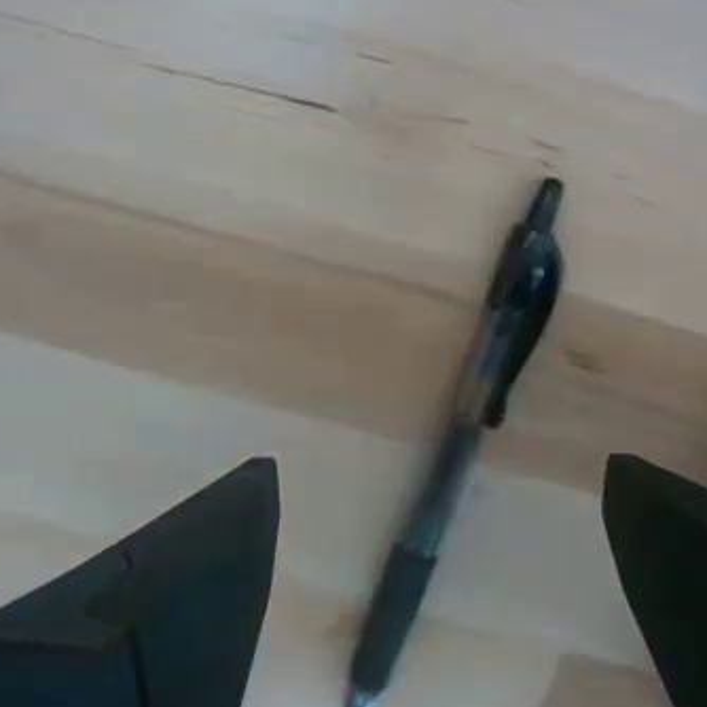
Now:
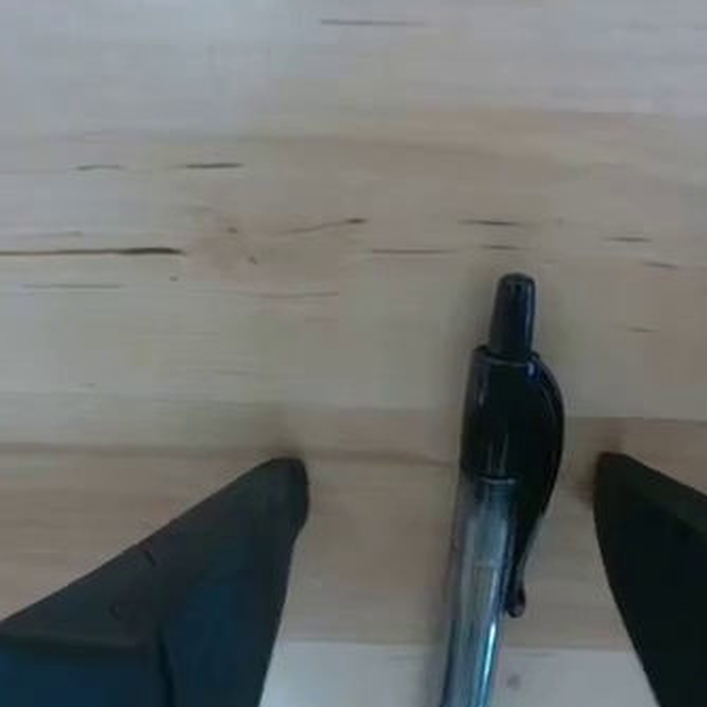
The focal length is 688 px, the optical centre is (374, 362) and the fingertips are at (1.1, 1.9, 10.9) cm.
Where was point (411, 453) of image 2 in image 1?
[445, 291]
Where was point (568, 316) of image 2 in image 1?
[575, 220]
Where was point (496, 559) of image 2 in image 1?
[491, 373]
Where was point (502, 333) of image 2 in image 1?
[535, 216]
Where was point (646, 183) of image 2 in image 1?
[645, 143]
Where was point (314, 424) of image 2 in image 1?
[385, 254]
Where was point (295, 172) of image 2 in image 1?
[426, 78]
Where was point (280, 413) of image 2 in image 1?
[366, 241]
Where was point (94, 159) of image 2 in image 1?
[301, 34]
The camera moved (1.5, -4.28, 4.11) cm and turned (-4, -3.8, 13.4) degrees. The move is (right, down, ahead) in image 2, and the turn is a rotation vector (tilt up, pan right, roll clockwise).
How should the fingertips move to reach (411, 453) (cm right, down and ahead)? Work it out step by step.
In image 1: (445, 291)
Lens distortion: small
Without the rotation = (445, 291) rotated by (4, 3.8, -13.4) degrees = (468, 221)
Parallax in y = 221 - 453 = -232 px
Pixels from centre = 221 - 362 = -141 px
Depth = (focal length * move down - pixels from centre * move ahead) / parallax = (688 * (-4.28) - (-141) * 4.11) / (-232) = (-2944.64 - (-579.51)) / (-232) = -2365.13 / (-232) = 10.2 cm
Right of the camera = (x - centre x) * depth / focal length = (411 - 374) * 10.2 / 688 = 0.5 cm
Down from the camera = (y - centre y) * depth / focal length = (453 - 362) * 10.2 / 688 = 1.3 cm
Offset = (right, down, depth) - fingertips = (0.5, 1.3, 10.2) - (1.1, 1.9, 10.9) = (-0.6, -0.6, -0.7) cm
Between the fingers? yes
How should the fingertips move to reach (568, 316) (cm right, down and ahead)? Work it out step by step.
In image 1: (575, 220)
Lens distortion: small
Without the rotation = (575, 220) rotated by (4, 3.8, -13.4) degrees = (584, 116)
Parallax in y = 116 - 316 = -200 px
Pixels from centre = 116 - 362 = -246 px
Depth = (focal length * move down - pixels from centre * move ahead) / parallax = (688 * (-4.28) - (-246) * 4.11) / (-200) = (-2944.64 - (-1011.06)) / (-200) = -1933.58 / (-200) = 9.7 cm
Right of the camera = (x - centre x) * depth / focal length = (568 - 374) * 9.7 / 688 = 2.7 cm
Down from the camera = (y - centre y) * depth / focal length = (316 - 362) * 9.7 / 688 = -0.6 cm
Offset = (right, down, depth) - fingertips = (2.7, -0.6, 9.7) - (1.1, 1.9, 10.9) = (1.6, -2.5, -1.2) cm
Between the fingers? no
